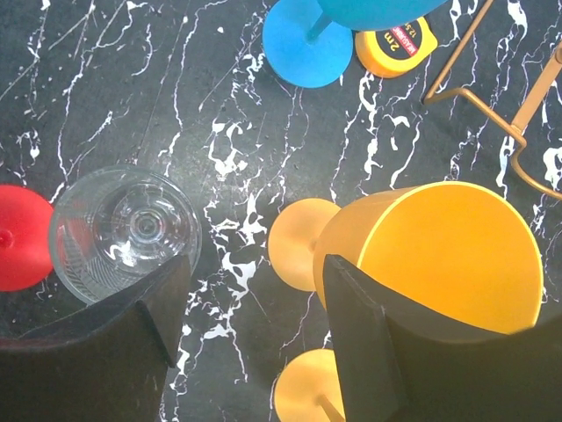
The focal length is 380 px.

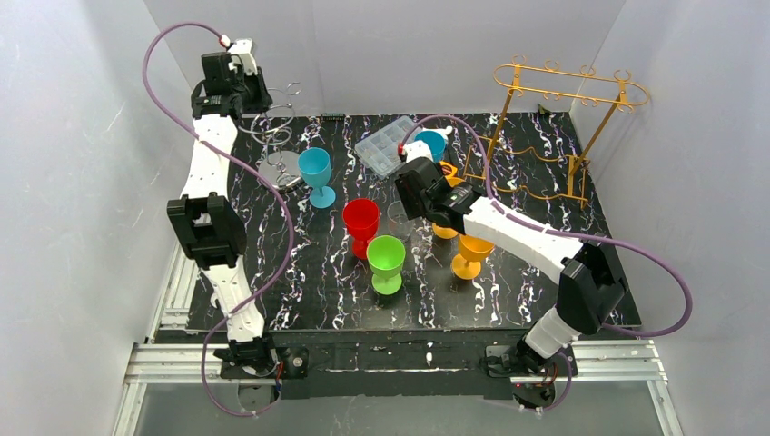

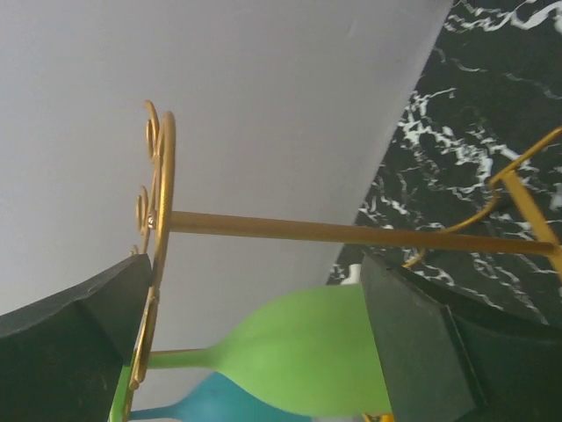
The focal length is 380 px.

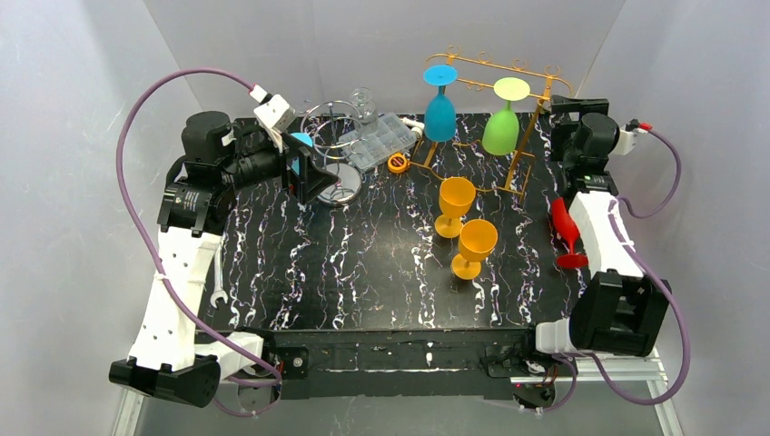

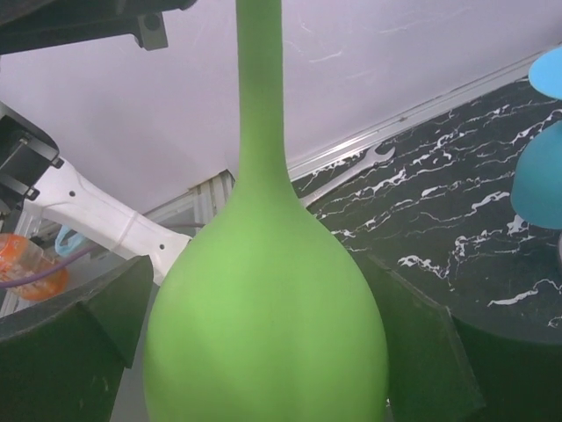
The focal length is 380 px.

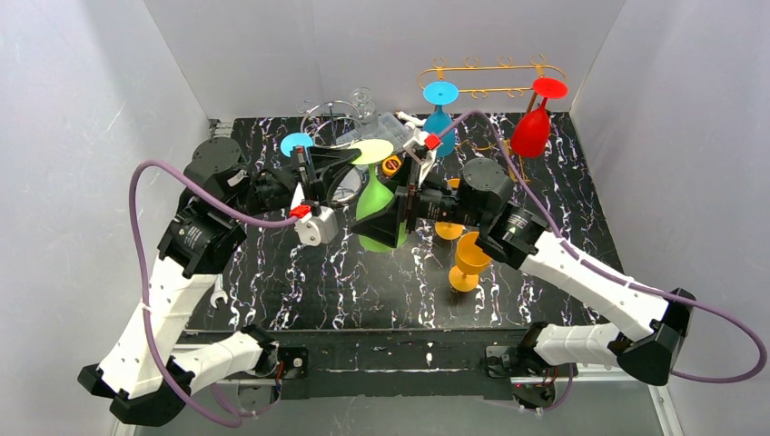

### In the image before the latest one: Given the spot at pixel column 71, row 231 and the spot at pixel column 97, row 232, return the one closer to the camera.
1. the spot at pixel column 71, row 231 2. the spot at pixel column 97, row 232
2

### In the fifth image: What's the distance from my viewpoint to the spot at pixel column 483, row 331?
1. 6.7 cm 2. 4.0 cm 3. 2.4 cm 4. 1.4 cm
1

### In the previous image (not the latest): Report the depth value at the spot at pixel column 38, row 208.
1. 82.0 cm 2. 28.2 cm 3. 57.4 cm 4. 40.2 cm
4

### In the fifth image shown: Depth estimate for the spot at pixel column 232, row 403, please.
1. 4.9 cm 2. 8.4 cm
2

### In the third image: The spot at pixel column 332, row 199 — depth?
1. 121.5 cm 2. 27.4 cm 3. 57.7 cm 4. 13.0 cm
3

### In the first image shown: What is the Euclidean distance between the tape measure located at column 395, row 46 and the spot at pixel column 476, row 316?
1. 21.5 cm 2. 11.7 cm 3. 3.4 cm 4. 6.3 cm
1

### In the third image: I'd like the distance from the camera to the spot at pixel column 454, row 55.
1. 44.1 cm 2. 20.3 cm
1

